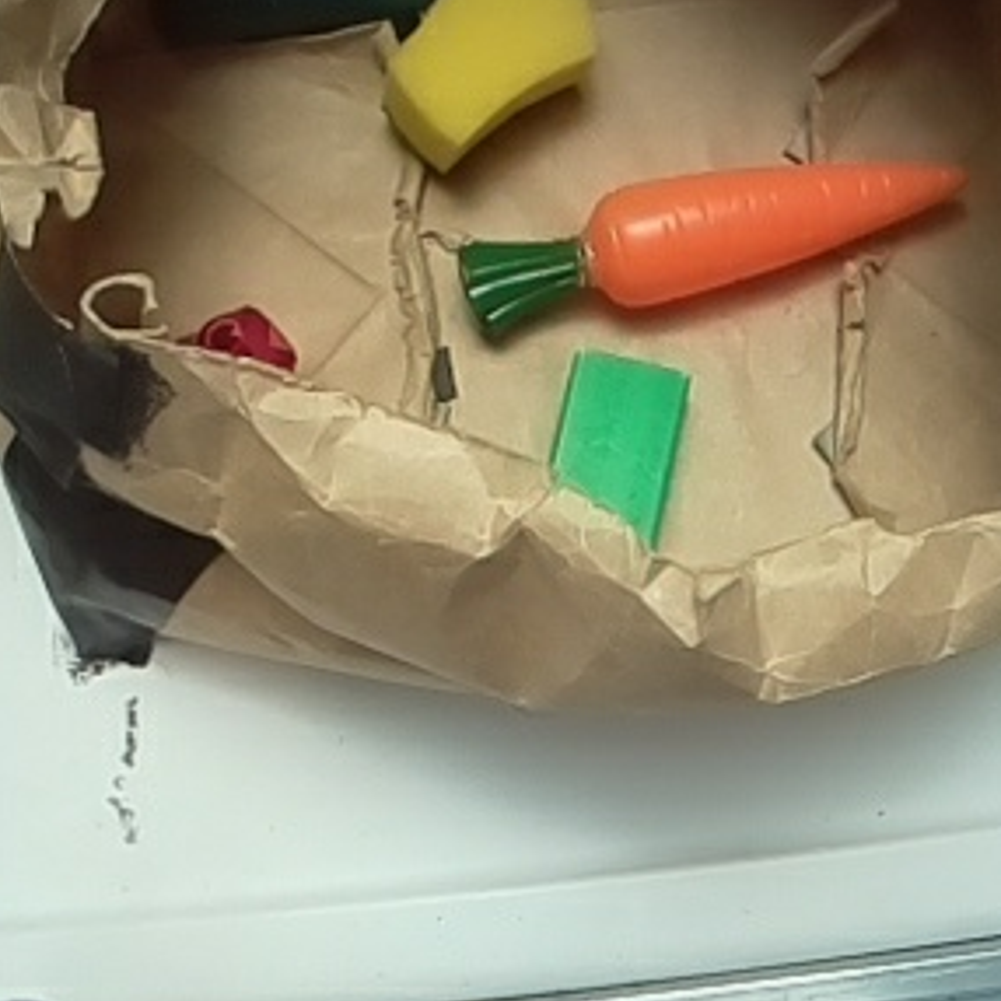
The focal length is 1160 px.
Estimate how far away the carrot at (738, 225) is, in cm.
28.8
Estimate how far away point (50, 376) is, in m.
0.179
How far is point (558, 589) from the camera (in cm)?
17.8
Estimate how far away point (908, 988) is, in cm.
28.0
